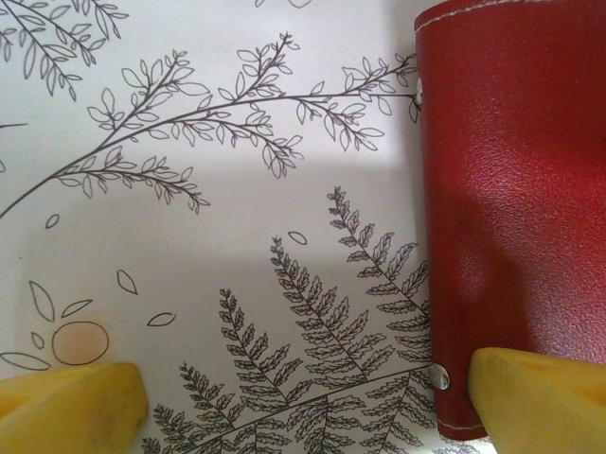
The scene depth at the spot at pixel (451, 159) is 8.6 centimetres.
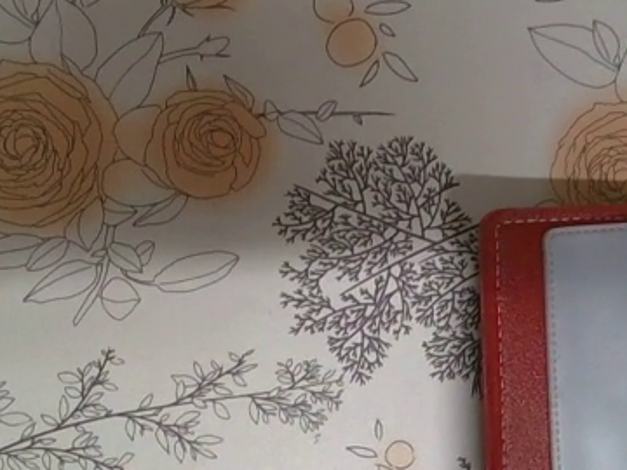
The scene depth at the spot at pixel (441, 268) is 17.0 centimetres.
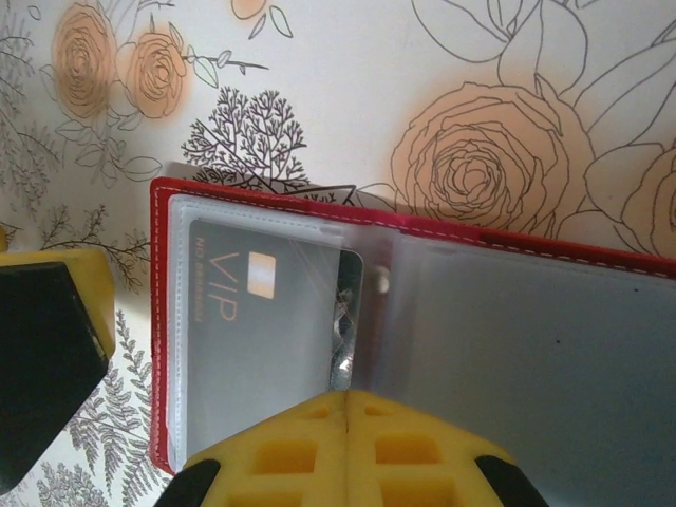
The scene depth at the spot at pixel (45, 407) is 10.9 centimetres.
